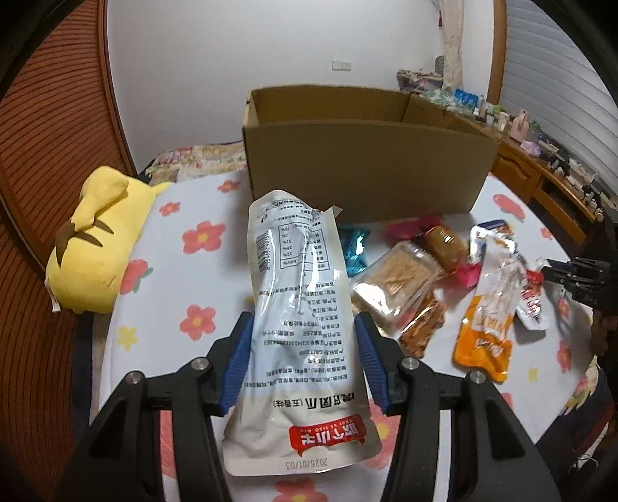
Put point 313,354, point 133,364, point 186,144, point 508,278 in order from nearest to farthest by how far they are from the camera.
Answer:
1. point 313,354
2. point 133,364
3. point 508,278
4. point 186,144

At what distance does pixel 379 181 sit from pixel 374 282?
0.345 ft

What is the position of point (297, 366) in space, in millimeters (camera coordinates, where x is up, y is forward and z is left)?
(-49, 97, 4)

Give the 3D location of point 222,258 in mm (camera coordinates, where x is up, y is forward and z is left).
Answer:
(-2, 234, 88)

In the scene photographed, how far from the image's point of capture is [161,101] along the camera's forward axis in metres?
1.346

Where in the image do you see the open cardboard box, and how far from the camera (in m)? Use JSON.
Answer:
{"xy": [362, 170], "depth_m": 0.211}

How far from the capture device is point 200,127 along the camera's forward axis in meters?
1.638

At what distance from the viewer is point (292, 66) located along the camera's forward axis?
1.458m

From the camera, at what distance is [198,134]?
5.522 feet

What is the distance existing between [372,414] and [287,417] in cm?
8.4

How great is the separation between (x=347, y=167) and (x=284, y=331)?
0.529ft

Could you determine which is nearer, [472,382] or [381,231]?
[472,382]

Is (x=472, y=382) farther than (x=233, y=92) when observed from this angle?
No

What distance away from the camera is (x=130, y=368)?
0.480ft

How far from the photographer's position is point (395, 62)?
1.513 meters

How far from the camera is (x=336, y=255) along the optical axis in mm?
131

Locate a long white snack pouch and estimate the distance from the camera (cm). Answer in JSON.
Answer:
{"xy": [301, 309], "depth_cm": 11.1}

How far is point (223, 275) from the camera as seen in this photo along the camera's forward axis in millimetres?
220

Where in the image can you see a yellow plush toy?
(93, 239)

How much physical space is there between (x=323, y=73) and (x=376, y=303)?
2080 millimetres
